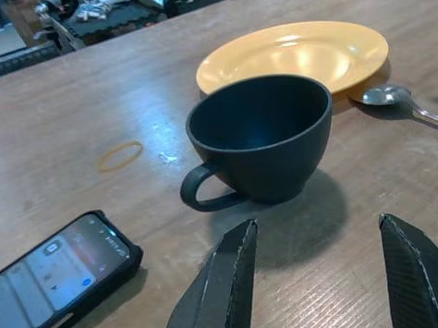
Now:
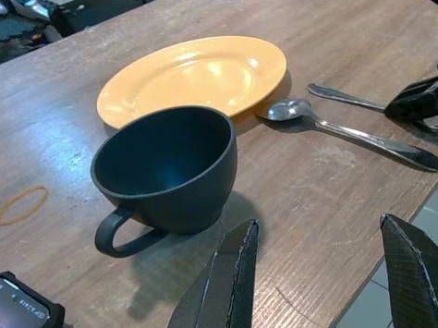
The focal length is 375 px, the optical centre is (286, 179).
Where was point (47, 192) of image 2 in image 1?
[142, 148]
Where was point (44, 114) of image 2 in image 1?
[149, 80]
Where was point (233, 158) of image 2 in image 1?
[326, 129]
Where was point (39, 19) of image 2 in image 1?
[154, 7]
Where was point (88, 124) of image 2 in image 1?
[185, 92]
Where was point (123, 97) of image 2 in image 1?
[221, 69]
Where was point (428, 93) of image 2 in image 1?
moved
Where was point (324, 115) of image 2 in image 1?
[425, 105]
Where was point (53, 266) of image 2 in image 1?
[137, 214]
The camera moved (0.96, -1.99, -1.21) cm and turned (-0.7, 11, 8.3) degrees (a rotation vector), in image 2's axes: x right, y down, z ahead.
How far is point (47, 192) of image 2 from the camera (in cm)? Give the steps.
Match in image 1: (142, 148)
Lens distortion: small
With the camera's turn undone = (142, 148) rotated by (0.7, -11, -8.3) degrees = (48, 169)
Disparity in y = 169 - 192 = -23 px
Pixels from centre = 169 - 179 = -10 px
Depth = (focal length · move down - pixels from centre · move ahead) / disparity = (375 · (-1.99) - (-10) · (-1.21)) / (-23) = (-746.25 - 12.1) / (-23) = -758.35 / (-23) = 33.0 cm
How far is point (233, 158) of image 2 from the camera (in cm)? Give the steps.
Match in image 1: (326, 129)
Lens distortion: small
With the camera's turn undone = (326, 129) rotated by (0.7, -11, -8.3) degrees = (246, 124)
Disparity in y = 124 - 158 = -34 px
Pixels from centre = 124 - 179 = -55 px
Depth = (focal length · move down - pixels from centre · move ahead) / disparity = (375 · (-1.99) - (-55) · (-1.21)) / (-34) = (-746.25 - 66.55) / (-34) = -812.8 / (-34) = 23.9 cm
